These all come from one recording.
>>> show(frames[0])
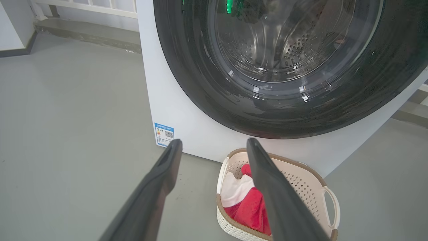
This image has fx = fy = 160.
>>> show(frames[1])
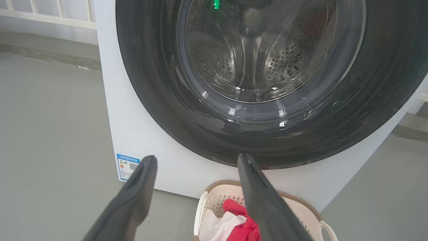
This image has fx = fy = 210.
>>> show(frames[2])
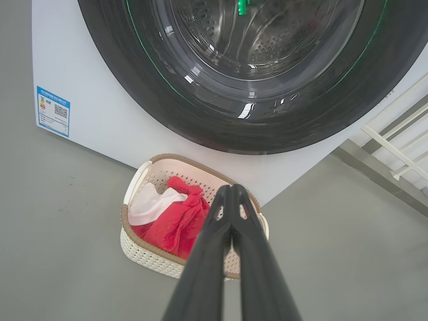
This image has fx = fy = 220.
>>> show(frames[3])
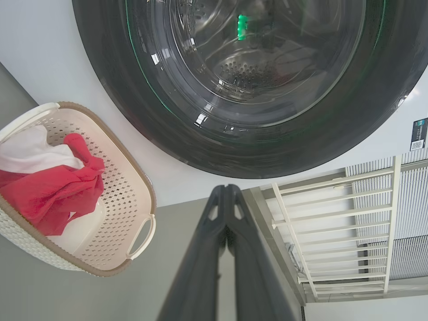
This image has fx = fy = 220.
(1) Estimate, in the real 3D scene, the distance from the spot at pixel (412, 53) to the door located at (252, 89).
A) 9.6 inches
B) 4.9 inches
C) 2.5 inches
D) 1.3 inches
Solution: A) 9.6 inches
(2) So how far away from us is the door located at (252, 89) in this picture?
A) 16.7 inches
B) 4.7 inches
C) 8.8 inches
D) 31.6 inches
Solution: A) 16.7 inches
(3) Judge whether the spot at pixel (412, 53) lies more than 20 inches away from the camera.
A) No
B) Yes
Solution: A) No
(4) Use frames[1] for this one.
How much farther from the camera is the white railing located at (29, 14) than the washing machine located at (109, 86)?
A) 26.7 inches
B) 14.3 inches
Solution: A) 26.7 inches
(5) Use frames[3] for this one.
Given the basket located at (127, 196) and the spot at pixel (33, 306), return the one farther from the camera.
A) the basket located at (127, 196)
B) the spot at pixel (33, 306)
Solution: A) the basket located at (127, 196)
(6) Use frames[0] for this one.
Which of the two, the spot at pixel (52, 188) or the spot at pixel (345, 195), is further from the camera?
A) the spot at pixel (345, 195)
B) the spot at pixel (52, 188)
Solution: A) the spot at pixel (345, 195)
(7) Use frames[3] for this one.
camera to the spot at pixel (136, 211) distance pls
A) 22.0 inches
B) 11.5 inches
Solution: A) 22.0 inches
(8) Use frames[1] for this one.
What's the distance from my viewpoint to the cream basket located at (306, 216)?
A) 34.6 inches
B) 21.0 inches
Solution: B) 21.0 inches
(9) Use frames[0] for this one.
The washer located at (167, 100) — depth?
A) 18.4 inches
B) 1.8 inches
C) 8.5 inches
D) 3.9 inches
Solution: A) 18.4 inches
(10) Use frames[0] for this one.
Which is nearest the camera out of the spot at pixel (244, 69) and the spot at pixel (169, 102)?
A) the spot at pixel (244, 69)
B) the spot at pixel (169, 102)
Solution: A) the spot at pixel (244, 69)
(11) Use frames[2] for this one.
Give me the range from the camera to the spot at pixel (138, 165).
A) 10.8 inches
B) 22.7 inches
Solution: B) 22.7 inches
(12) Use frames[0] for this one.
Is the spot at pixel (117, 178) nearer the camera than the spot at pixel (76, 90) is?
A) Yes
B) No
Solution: A) Yes
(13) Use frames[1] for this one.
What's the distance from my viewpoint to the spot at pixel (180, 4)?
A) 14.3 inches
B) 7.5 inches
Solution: A) 14.3 inches
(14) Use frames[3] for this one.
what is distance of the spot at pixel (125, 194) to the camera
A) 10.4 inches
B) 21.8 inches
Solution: B) 21.8 inches
